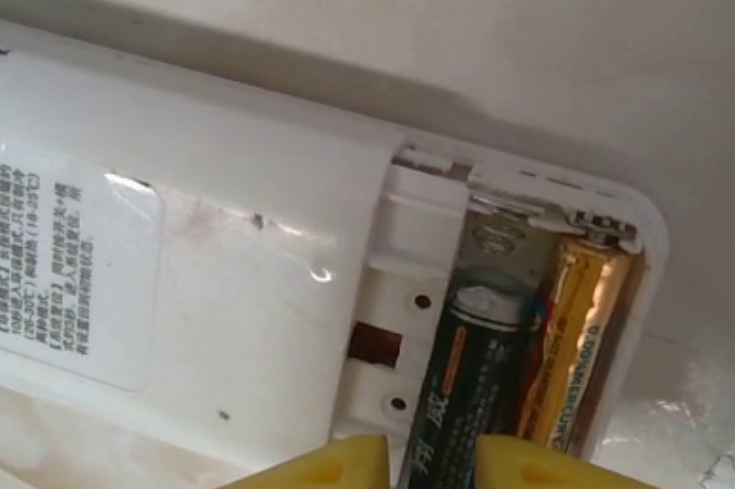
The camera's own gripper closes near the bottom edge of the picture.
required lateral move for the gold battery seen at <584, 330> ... right
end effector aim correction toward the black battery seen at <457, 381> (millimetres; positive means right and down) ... +3, -9
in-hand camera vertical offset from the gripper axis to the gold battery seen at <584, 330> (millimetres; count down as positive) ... -17
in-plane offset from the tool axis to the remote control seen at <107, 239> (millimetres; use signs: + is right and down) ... -43, -24
